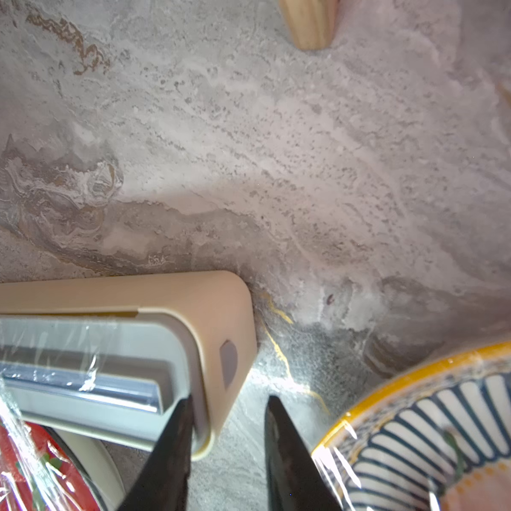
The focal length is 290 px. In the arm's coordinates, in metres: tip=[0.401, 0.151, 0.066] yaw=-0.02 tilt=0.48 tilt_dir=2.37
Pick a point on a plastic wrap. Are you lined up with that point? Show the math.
Plastic wrap: pixel (505, 426)
Where the gripper would land: (267, 340)
Error right in the picture ~ 0.092 m
Error up in the picture ~ -0.012 m
Picture right, in the arm's axes = (cos(yaw), sin(yaw)) = (cos(-0.02), sin(-0.02)) = (1.000, -0.020)
Picture up, in the arm's axes = (-sin(yaw), cos(yaw)) = (0.020, 1.000)
Move = error right * picture right + error up * picture up = 0.092 * (1.000, -0.020) + (-0.012) * (0.020, 1.000) = (0.092, -0.014) m
Goal = tip + move = (0.401, 0.151) + (0.092, -0.014) = (0.493, 0.137) m
Distance to move = sqrt(0.092**2 + (-0.014)**2) = 0.093 m
Lined up (within 0.02 m)? 0.093 >= 0.02, so no
